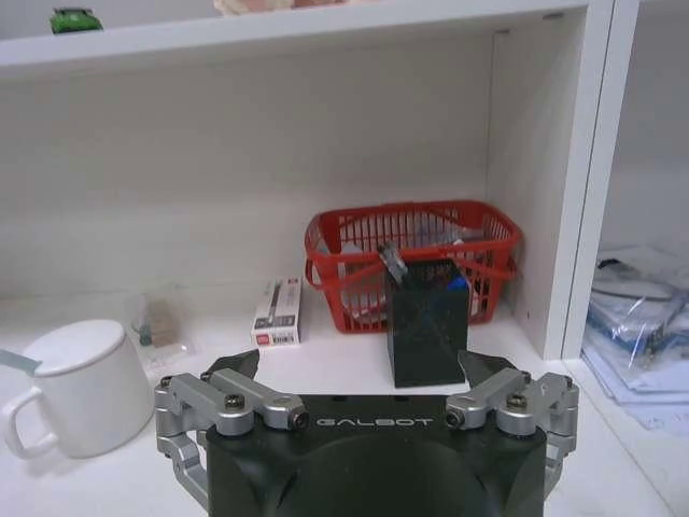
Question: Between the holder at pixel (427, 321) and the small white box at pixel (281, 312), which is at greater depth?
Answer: Farther: the small white box

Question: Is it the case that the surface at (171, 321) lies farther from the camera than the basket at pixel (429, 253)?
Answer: Yes.

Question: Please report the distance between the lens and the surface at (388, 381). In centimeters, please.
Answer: I'd say 43.7 cm.

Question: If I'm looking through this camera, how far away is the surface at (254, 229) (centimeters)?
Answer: Around 64.8 cm.

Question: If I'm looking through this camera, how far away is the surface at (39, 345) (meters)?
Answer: Close to 0.374 m.

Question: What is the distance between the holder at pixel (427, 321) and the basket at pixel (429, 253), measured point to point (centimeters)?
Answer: I get 8.4 cm.

